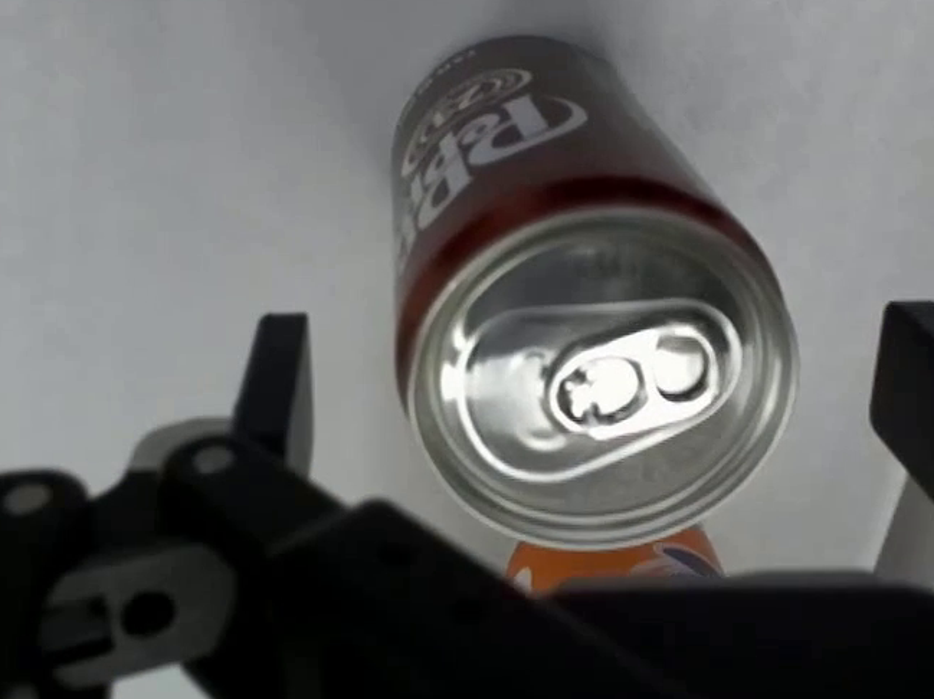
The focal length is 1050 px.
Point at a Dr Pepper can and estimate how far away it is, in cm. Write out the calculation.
Pixel: (595, 338)
Endpoints: (412, 421), (701, 184)
Size in pixels = sqrt((701 - 412)^2 + (421 - 184)^2) = 374 px
Actual size: about 5.2 cm
Distance from the camera = focal length * actual size / size in pixels = 1050 * 5.2 / 374 = 14.6 cm
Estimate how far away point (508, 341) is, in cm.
14.5
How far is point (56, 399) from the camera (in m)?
0.266
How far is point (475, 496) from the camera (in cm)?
15.4
